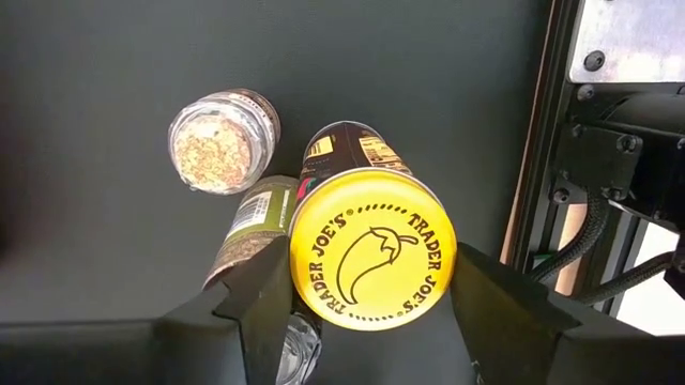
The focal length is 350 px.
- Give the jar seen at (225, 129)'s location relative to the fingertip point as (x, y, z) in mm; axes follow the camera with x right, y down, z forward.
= [-56, -43, 24]
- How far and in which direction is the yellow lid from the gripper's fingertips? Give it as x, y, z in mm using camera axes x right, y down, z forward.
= [-2, -5, -12]
